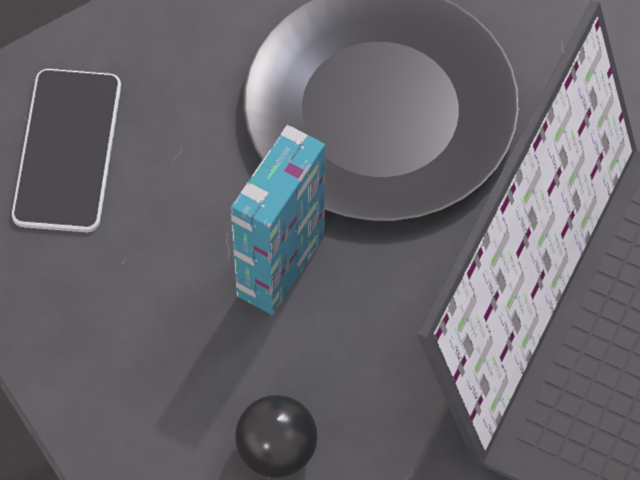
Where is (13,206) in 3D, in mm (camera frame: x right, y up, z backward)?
(-267, 29, -1782)

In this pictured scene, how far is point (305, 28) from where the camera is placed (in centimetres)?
185.7

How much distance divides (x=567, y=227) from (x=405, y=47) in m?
0.261

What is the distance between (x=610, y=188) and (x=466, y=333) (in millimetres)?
267

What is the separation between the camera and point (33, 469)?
244.7cm

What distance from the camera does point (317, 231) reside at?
1746 mm

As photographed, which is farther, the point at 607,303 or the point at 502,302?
the point at 607,303

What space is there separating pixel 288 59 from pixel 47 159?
234mm

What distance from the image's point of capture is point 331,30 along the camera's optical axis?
186.2cm

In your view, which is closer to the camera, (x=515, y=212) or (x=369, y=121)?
(x=515, y=212)

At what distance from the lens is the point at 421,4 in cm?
186.7

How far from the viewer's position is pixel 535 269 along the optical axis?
1.666 metres

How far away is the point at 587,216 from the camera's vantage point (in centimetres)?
173.9

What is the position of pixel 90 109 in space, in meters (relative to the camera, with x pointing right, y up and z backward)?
(-0.204, 0.116, -1.825)

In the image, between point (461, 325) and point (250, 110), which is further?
point (250, 110)

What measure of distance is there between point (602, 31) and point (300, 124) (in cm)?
30.0

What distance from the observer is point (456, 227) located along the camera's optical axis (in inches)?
70.20
